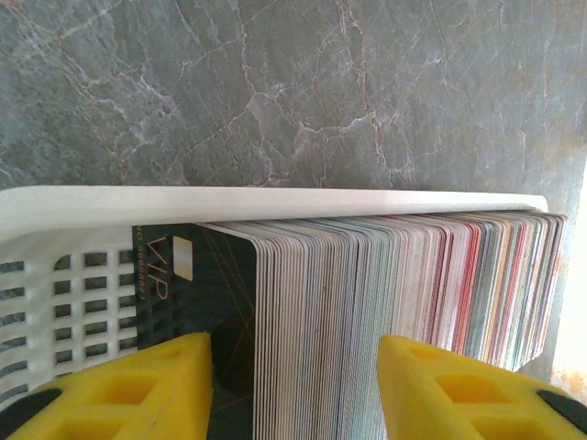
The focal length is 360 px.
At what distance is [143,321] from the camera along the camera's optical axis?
11.2cm

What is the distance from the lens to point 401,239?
4.15 inches

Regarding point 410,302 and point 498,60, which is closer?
point 410,302

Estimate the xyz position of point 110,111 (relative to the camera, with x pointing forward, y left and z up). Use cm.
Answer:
(10.3, 5.4, 3.1)

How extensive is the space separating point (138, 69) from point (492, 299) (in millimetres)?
160

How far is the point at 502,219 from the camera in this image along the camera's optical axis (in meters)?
0.154

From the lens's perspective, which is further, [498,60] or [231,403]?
[498,60]

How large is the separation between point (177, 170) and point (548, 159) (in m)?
0.321

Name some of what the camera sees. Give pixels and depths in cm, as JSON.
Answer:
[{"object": "credit cards", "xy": [385, 293], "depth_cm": 10.6}, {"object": "white tray", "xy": [276, 200], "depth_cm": 9.6}]

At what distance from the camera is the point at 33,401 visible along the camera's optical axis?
0.061 metres

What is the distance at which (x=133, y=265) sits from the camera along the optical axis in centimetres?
11.2

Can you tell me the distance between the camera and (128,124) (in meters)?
0.107

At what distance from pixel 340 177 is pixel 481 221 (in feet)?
0.200

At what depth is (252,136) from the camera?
13.2cm

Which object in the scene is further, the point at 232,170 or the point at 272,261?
the point at 232,170

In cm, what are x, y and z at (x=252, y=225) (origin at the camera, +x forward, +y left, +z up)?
(9.4, 1.2, -0.2)

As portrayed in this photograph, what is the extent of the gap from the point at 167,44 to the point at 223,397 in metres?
0.102

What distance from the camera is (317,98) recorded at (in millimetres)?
147
